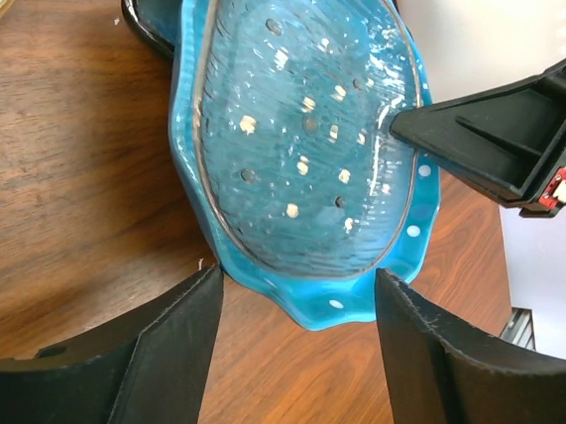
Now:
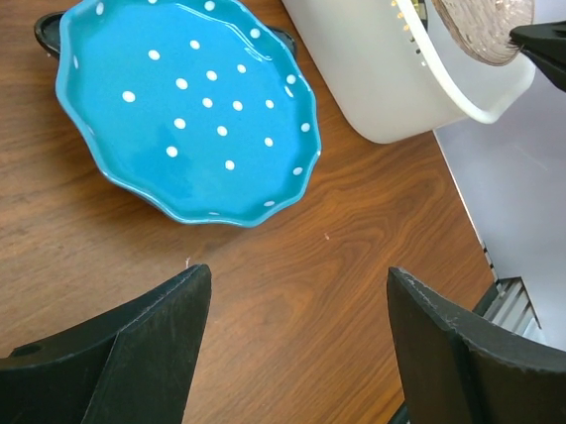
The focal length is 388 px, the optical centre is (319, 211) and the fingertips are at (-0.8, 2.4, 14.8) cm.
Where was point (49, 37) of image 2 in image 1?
[139, 9]
